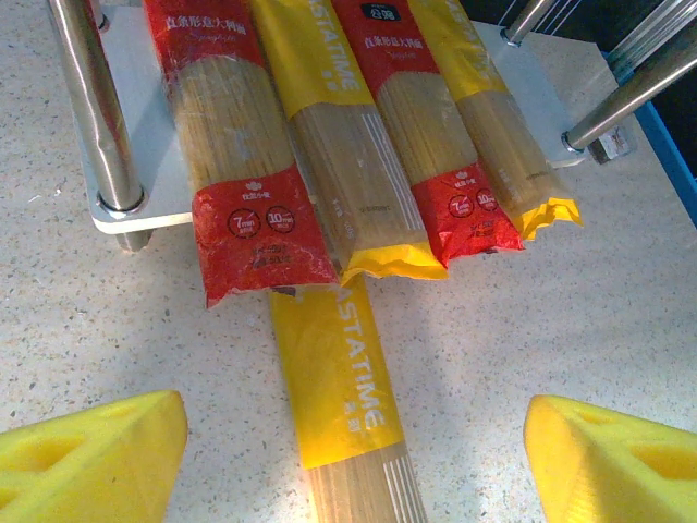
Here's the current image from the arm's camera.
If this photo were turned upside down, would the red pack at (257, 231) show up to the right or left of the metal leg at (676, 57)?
Right.

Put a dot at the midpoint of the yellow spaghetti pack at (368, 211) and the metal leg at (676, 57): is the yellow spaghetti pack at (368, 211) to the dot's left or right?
Left.

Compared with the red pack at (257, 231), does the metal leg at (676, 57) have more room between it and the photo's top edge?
No.

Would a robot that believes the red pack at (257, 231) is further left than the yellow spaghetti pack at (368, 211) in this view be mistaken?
No.

